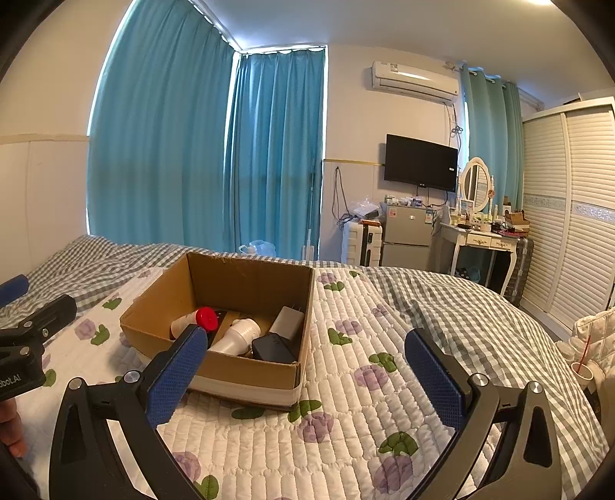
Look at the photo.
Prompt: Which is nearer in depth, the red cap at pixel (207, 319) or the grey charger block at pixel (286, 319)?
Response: the red cap

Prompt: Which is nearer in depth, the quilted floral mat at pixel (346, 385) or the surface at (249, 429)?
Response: the surface at (249, 429)

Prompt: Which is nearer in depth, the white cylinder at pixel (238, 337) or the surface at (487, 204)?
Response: the white cylinder at pixel (238, 337)

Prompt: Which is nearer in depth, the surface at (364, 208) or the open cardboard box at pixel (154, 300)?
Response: the open cardboard box at pixel (154, 300)

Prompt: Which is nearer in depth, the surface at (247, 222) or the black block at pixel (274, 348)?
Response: the black block at pixel (274, 348)

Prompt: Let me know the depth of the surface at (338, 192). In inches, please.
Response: 82.3 in

